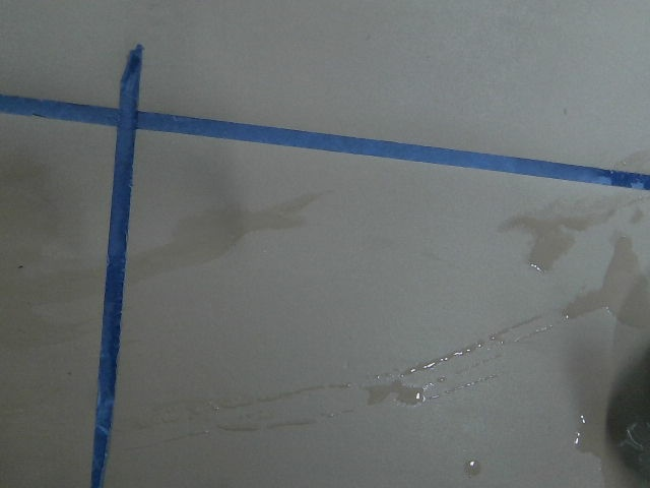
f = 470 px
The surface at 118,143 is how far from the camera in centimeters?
26.8
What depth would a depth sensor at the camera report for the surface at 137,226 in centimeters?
27.2
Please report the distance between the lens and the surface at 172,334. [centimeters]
27.8
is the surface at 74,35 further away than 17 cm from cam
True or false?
True.
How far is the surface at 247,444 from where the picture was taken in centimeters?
28.7
